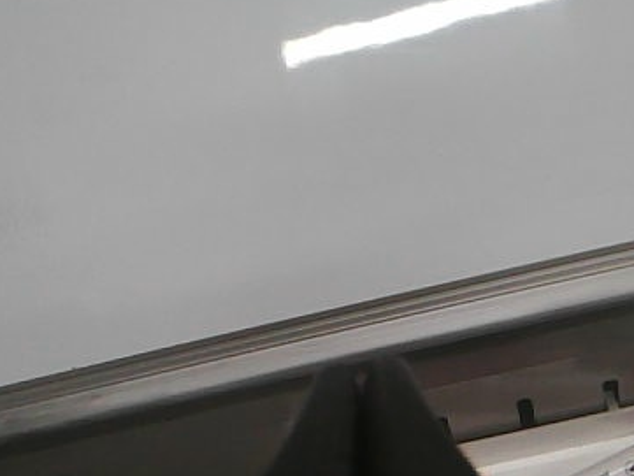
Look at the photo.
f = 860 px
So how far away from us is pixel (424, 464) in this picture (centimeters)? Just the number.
8.6
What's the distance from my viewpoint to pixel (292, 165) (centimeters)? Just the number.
29.9
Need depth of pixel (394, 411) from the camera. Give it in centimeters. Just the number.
9.7
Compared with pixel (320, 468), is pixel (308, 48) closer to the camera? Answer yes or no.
no
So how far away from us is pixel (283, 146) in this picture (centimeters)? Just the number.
29.8
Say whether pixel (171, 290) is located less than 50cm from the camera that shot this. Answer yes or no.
yes
